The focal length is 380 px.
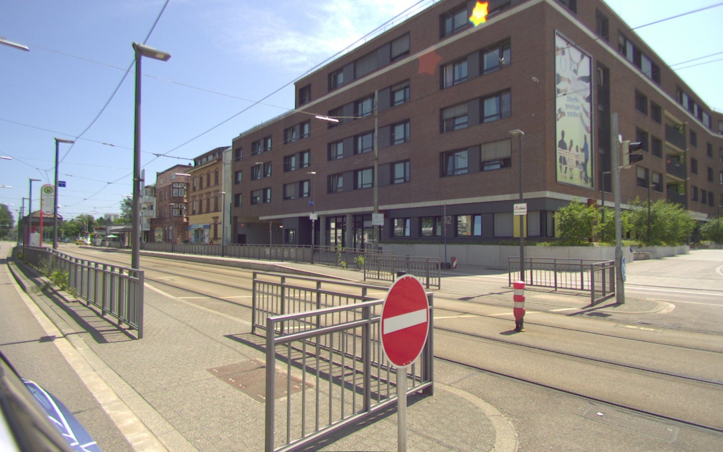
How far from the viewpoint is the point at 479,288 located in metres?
11.8

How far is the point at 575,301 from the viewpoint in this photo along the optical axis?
929cm

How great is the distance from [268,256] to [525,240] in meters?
14.9

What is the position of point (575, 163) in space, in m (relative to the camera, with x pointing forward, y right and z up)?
(22.49, 13.15, 3.57)

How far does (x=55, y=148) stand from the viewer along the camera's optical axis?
12.9 meters

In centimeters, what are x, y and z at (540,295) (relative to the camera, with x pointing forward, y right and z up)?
(1038, 509, -191)

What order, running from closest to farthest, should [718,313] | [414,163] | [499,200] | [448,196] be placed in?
[718,313] < [499,200] < [448,196] < [414,163]

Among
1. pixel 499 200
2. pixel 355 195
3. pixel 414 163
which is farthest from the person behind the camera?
pixel 355 195

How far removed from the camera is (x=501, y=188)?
21963mm

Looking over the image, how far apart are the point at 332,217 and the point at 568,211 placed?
21281 millimetres

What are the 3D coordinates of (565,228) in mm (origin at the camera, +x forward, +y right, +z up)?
(19364, 10785, -161)

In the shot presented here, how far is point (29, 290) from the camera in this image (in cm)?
1023

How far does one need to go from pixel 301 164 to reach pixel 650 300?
32608mm

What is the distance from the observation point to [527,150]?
20891 millimetres

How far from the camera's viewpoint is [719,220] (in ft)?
130

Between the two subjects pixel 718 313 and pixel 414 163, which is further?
pixel 414 163

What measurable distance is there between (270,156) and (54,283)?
33091 millimetres

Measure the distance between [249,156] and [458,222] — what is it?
3040 cm

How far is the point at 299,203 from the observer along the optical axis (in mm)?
37758

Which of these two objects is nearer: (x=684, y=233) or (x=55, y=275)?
(x=55, y=275)

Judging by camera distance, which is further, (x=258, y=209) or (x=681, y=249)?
(x=258, y=209)

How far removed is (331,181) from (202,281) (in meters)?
21.6

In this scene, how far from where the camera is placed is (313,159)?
3606 cm
